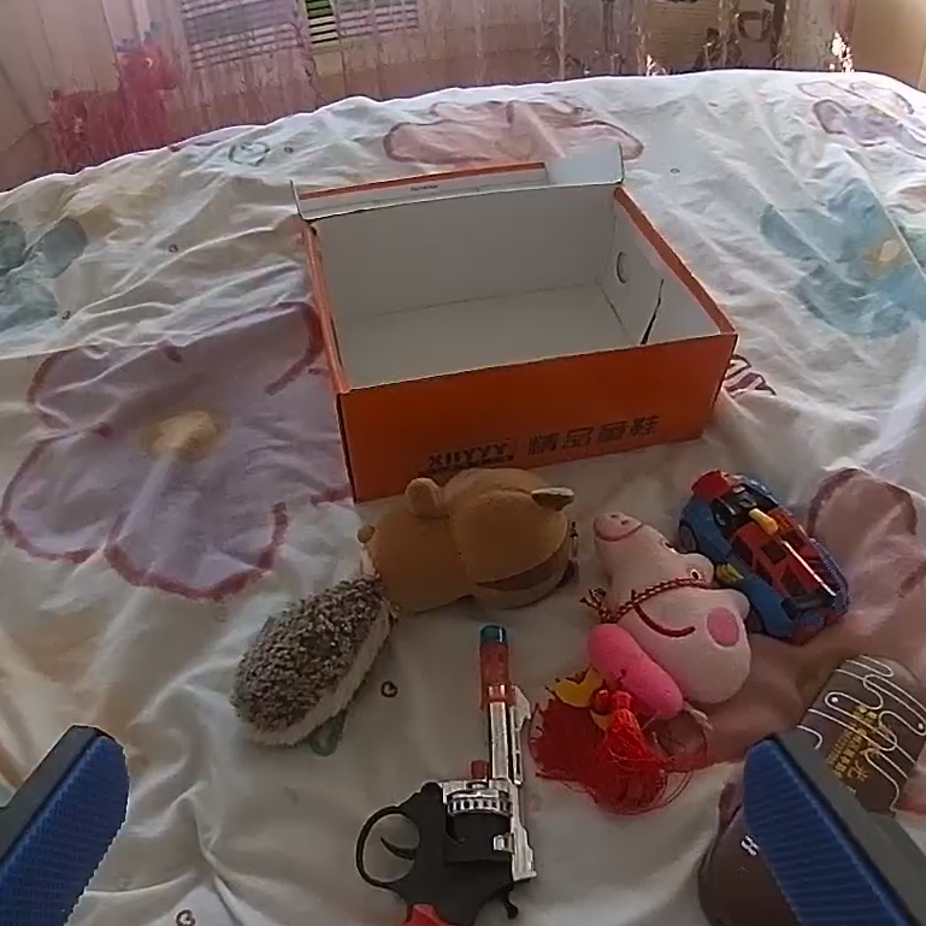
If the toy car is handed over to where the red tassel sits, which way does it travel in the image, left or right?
Left
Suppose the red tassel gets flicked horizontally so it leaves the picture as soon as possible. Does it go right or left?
Right
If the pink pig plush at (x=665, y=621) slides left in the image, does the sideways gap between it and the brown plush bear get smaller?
Yes
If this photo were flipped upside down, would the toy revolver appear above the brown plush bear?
Yes
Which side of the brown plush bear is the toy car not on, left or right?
Left
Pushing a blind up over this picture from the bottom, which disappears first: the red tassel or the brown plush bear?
The red tassel
